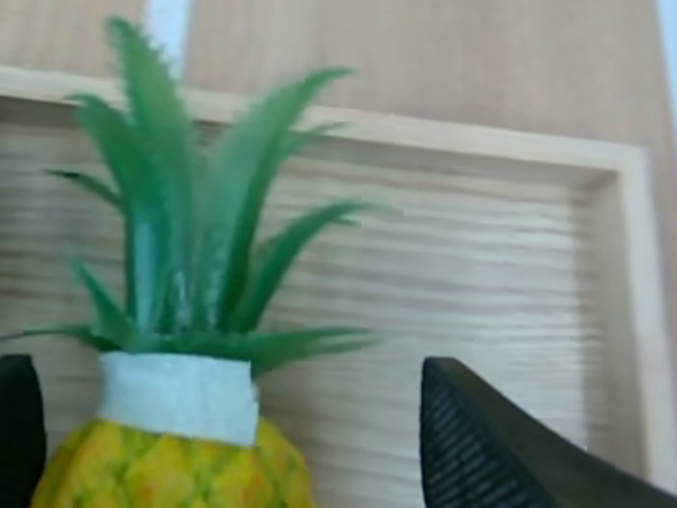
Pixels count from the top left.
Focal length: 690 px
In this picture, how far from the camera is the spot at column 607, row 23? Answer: ~22.0 cm
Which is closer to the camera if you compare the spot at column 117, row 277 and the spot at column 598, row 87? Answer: the spot at column 117, row 277
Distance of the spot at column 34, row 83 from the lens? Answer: ~15.8 cm
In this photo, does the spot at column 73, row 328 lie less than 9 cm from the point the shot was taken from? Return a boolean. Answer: false
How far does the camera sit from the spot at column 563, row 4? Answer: ~21.9 cm
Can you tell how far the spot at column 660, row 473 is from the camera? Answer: ~16.0 cm
